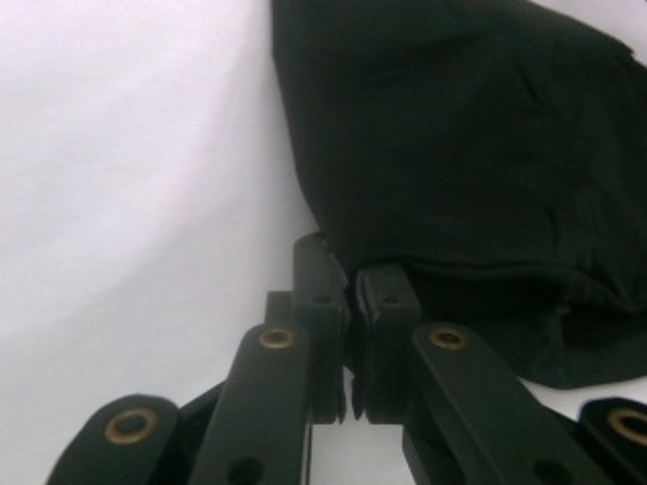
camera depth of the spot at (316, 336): 82 millimeters
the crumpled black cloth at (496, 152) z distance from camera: 206 millimeters
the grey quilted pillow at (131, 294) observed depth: Not found
